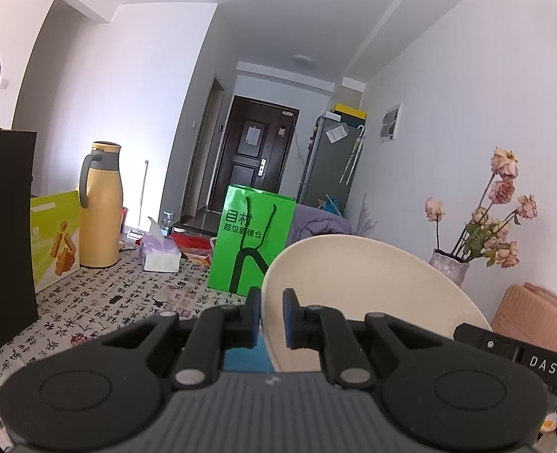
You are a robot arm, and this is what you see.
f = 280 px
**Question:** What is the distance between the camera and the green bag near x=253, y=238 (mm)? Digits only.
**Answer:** 723

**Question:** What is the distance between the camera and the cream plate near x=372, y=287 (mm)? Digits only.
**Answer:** 230

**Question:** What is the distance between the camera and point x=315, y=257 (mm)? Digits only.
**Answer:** 219

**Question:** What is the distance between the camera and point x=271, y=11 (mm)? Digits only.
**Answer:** 2474

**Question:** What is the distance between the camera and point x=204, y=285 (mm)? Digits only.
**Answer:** 744

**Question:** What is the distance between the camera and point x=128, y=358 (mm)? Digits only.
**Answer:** 60

